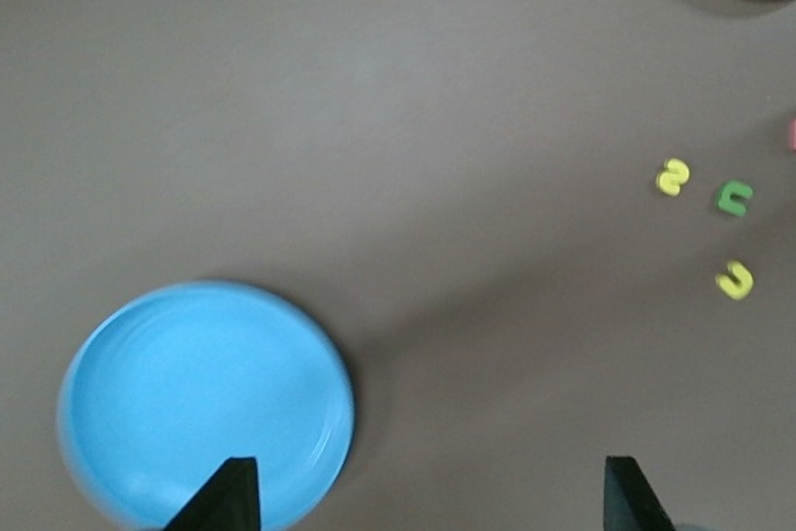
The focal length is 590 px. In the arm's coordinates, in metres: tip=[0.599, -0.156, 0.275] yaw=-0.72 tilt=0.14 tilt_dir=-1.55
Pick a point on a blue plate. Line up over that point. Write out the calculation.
Blue plate: at (205, 372)
Going straight down, the gripper lands at: (420, 260)
Error right in the image ≈ -0.162 m
Error up in the image ≈ -0.076 m
Image right, in the arm's axes = (cos(yaw), sin(yaw)) = (cos(-0.72), sin(-0.72)) = (0.752, -0.659)
Image up, in the arm's axes = (-sin(yaw), cos(yaw)) = (0.659, 0.752)
Move = error right × image right + error up × image up = -0.162 × (0.752, -0.659) + (-0.076) × (0.659, 0.752) = (-0.172, 0.050) m
Target = tip + move = (0.599, -0.156) + (-0.172, 0.050) = (0.427, -0.106) m
Distance to move = √((-0.172)² + 0.050²) = 0.179 m
Lined up before the move (within 0.02 m)? 0.179 ≥ 0.02, so no
